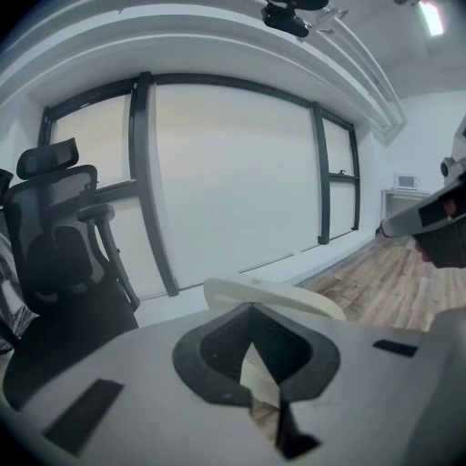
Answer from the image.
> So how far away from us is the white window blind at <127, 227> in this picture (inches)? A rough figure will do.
30 inches or so.
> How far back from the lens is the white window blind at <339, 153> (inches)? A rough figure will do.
Roughly 59 inches.
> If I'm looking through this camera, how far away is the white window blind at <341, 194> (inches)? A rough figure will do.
About 64 inches from the camera.
